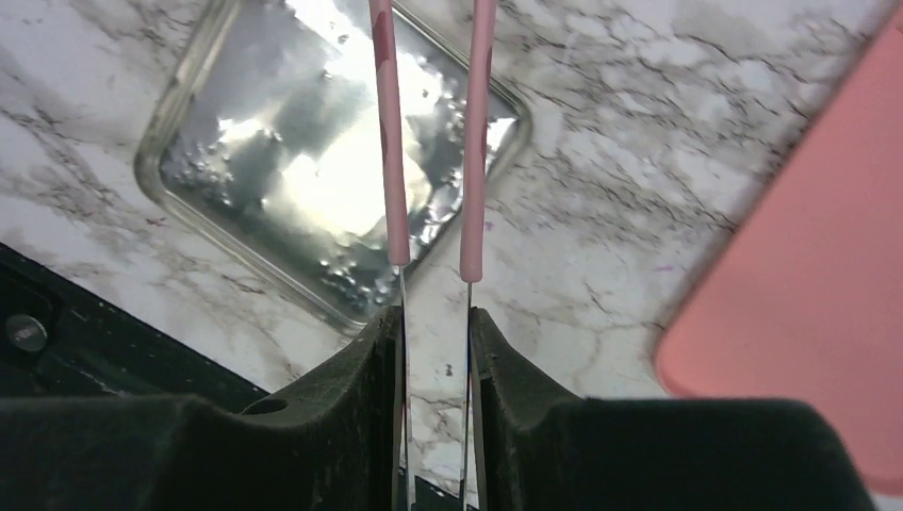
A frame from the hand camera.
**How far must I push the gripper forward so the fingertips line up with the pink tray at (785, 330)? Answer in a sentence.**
The remaining forward travel before the fingers are even with the pink tray at (785, 330) is 7.1 cm.

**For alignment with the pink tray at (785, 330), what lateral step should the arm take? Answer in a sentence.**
Seen from the wrist camera, the pink tray at (785, 330) is offset from the fingertips by 21.7 cm right.

